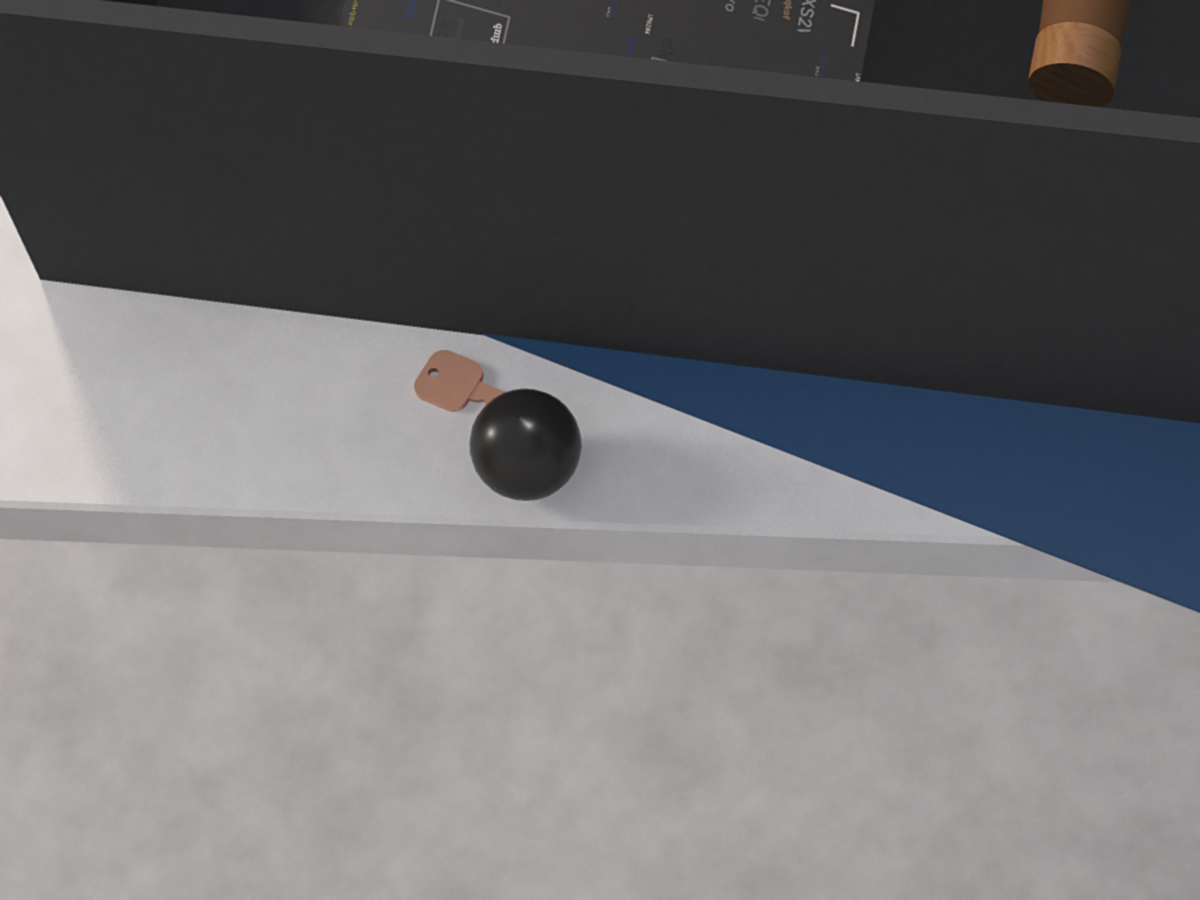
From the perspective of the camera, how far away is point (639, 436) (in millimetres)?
1182

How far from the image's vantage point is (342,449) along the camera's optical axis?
3.916 feet

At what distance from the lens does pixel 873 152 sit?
3.466 feet

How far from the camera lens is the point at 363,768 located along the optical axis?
1866 mm

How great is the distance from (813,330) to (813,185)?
9.1 cm

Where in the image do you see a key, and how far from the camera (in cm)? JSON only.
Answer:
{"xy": [453, 382], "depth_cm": 119.9}

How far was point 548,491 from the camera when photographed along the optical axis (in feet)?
3.788

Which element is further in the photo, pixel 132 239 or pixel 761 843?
pixel 761 843

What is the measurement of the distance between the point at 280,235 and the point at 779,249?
187 millimetres

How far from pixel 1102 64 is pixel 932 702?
30.20 inches

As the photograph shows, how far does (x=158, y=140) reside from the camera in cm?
114.2

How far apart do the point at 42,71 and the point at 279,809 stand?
81.1 centimetres

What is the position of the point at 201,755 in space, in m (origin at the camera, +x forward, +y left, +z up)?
(1.882, 0.228, -0.175)

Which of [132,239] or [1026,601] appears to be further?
[1026,601]

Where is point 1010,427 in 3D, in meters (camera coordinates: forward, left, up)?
(1.165, -0.146, 0.008)

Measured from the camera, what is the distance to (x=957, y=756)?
1.829 metres

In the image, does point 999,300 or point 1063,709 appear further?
point 1063,709

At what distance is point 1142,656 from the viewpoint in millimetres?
1847
